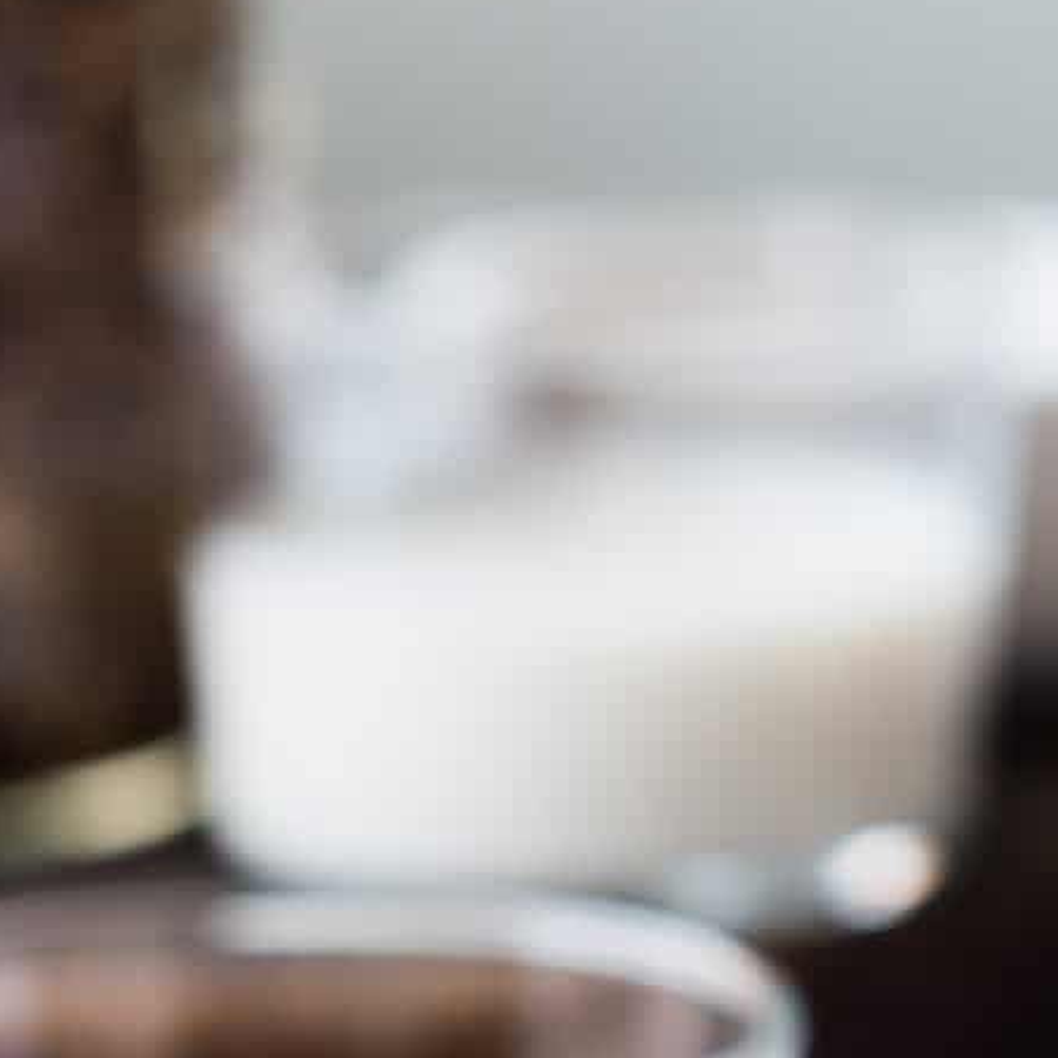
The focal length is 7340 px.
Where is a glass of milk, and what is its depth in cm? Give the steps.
Location: (617, 579)
Endpoints: (198, 657), (1005, 501)
Apparent span = √((1005 - 198)² + (657 - 501)²) = 822 px
Actual span ≈ 8.3 cm
Depth = focal length · actual span / apparent span = 7340 · 8.3 / 822 = 74.1 cm
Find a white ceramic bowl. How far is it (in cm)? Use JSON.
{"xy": [901, 313], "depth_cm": 75.6}
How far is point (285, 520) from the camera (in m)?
0.75
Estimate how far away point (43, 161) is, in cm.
71.9
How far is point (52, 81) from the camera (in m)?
0.72
